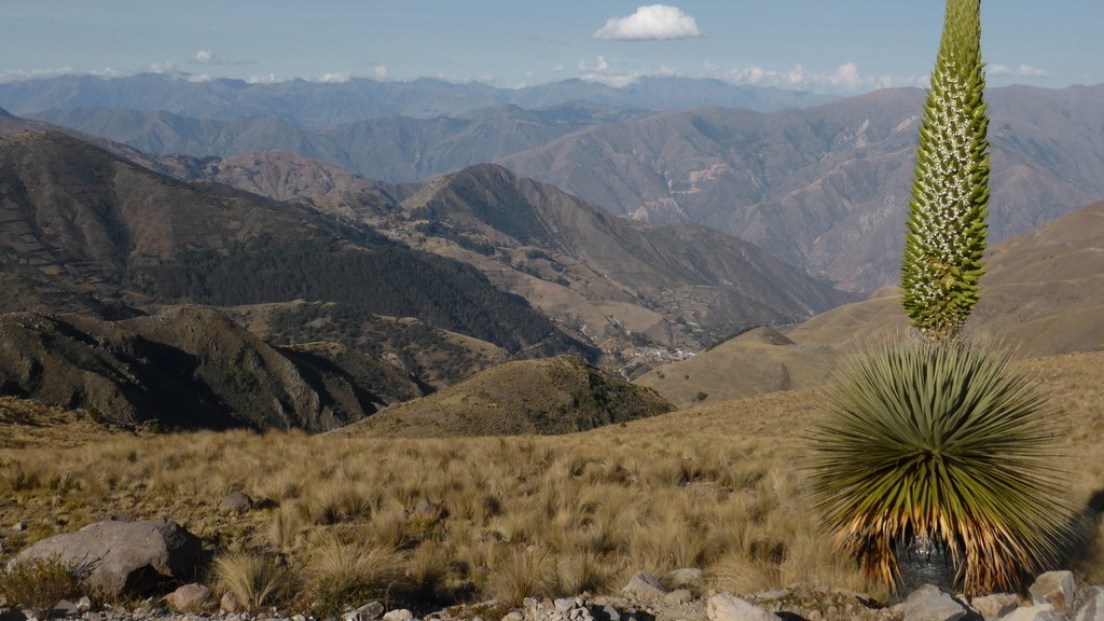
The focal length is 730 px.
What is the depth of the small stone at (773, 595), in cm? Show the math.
Endpoints: (755, 595), (790, 594)
Real size ≈ 31.4 cm
Size in the image = sqrt((790 - 755)^2 + (595 - 594)^2) = 35 px
Distance from the camera = focal length * real size / size in the image = 730 * 31.4 / 35 = 654.9 cm
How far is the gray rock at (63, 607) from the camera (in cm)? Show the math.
Endpoints: (48, 612), (81, 612)
Real size ≈ 27.2 cm
Size in the image = 81 - 48 = 33 px
Distance from the camera = focal length * real size / size in the image = 730 * 27.2 / 33 = 601.7 cm
